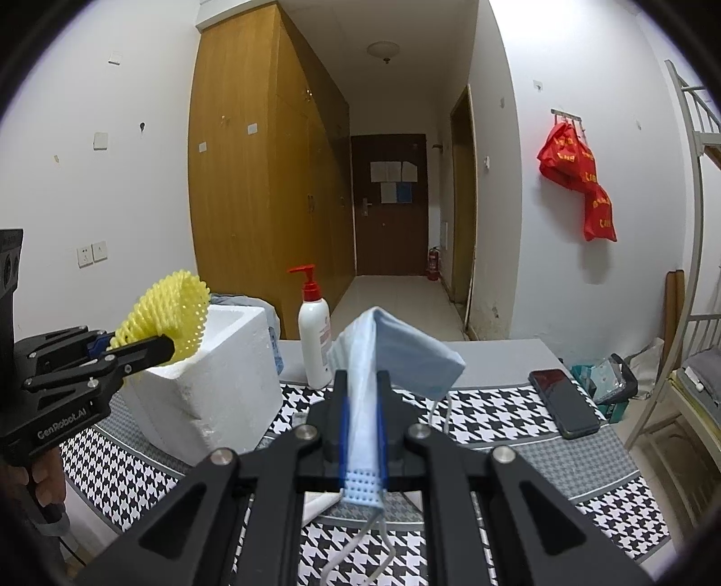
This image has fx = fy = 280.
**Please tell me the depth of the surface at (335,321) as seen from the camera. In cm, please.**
Roughly 255.9 centimeters from the viewpoint.

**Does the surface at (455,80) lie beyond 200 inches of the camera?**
No.

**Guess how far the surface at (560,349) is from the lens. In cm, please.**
Somewhere near 127.7 centimeters.

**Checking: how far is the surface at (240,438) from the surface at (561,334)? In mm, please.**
approx 1592 millimeters

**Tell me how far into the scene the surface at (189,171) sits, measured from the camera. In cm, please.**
It's about 132.0 centimeters away.

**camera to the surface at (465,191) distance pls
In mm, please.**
2429 millimeters or so.

